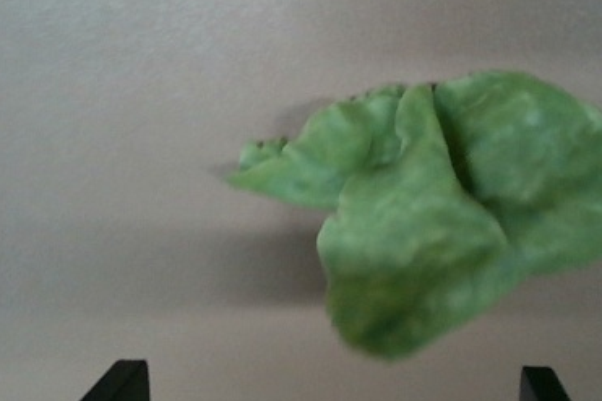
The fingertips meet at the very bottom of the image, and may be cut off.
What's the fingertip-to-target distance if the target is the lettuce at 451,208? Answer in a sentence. Right now, the lettuce at 451,208 is 63 mm from the gripper tips.
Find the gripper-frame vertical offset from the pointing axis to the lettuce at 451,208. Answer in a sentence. The up/down offset of the lettuce at 451,208 from the tool axis, in the tool frame, is 45 mm up.
